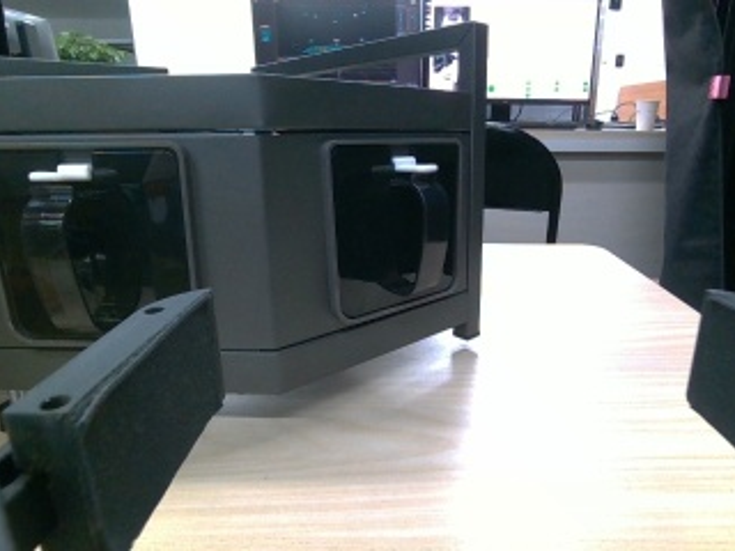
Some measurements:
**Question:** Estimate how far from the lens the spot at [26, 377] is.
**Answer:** About 23.7 cm.

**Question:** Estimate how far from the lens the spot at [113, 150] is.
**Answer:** About 20.5 cm.

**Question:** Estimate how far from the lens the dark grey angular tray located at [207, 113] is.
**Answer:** About 19.6 cm.

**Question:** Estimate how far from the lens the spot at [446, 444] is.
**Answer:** About 20.2 cm.

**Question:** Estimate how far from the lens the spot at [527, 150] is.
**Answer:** About 98.9 cm.

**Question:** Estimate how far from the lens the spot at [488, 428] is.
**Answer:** About 21.2 cm.

